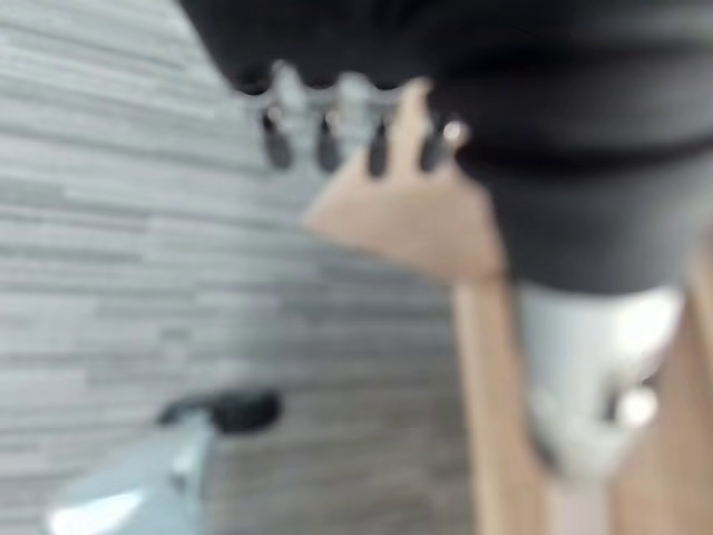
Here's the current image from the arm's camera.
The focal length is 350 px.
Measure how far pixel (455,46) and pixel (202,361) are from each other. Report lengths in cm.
Estimated: 55.1 centimeters.
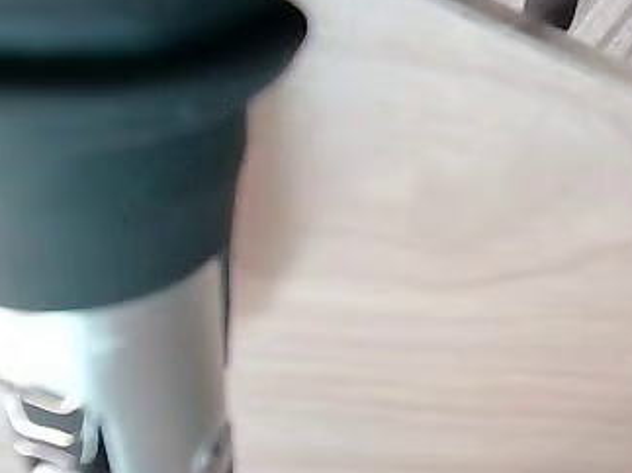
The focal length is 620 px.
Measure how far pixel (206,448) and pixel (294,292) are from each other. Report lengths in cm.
Estimated: 2.9 centimeters.
